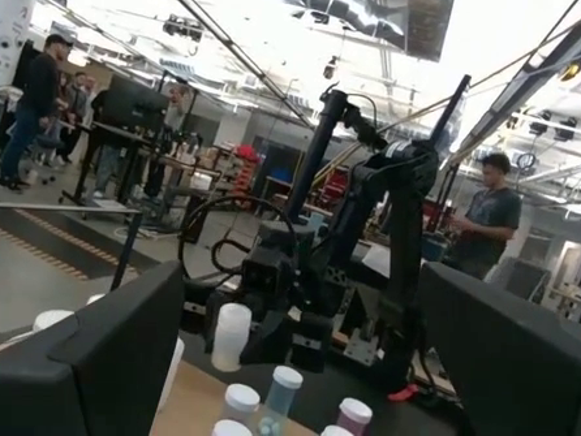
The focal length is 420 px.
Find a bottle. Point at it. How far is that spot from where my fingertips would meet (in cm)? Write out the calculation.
Where the fingertips would meet: pixel (304, 279), depth ~ 11.0 cm
Bottle: pixel (231, 337), depth ~ 37.9 cm
Ahead = object depth - fingertip depth = 37.9 - 11.0 = 26.9 cm
Right of the fingertips ~ -4.1 cm
Down from the fingertips ~ 10.0 cm
Total distance = sqrt(ahead**2 + right**2 + down**2) = sqrt(26.9**2 + (-4.1)**2 + 10.0**2) = 29.0 cm
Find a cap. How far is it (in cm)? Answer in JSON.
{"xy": [285, 376], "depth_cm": 37.6}
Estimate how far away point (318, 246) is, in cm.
54.9
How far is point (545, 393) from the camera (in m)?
0.064
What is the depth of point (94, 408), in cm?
6.2
